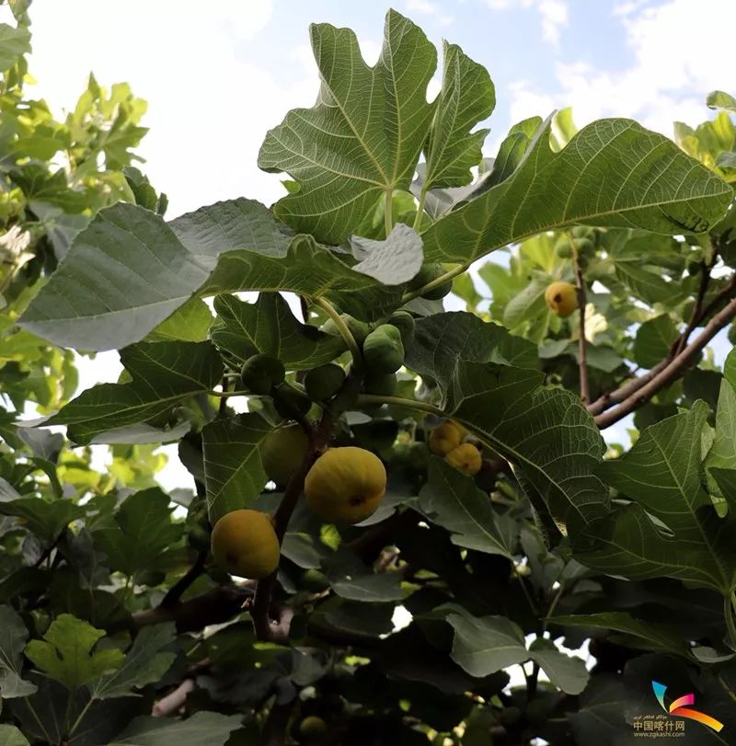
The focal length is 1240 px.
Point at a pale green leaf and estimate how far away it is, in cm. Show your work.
Pixel: (585, 191)
Endpoints: (422, 235), (715, 175)
Span in the image = √((715 - 422)² + (235 - 175)²) = 299 px
True span ≈ 17.8 cm
Depth = focal length · true span / span in the image = 1240 · 17.8 / 299 = 73.8 cm
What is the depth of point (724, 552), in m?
0.82
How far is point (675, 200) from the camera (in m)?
0.74
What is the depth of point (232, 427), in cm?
80.5
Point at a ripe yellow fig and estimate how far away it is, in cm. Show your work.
Pixel: (345, 485)
Endpoints: (309, 505), (383, 464)
Span in the image = √((383 - 309)² + (505 - 464)²) = 85 px
True span ≈ 5.1 cm
Depth = focal length · true span / span in the image = 1240 · 5.1 / 85 = 74.4 cm
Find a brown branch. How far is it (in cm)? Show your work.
Pixel: (289, 507)
Endpoints: (256, 636), (358, 361)
Span in the image = √((358 - 256)² + (636 - 361)²) = 293 px
True span ≈ 18.4 cm
Depth = focal length · true span / span in the image = 1240 · 18.4 / 293 = 77.9 cm
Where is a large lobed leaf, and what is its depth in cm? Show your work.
Pixel: (180, 269)
Endpoints: (42, 288), (401, 288)
Span in the image = 401 - 42 = 359 px
True span ≈ 18.6 cm
Depth = focal length · true span / span in the image = 1240 · 18.6 / 359 = 64.2 cm
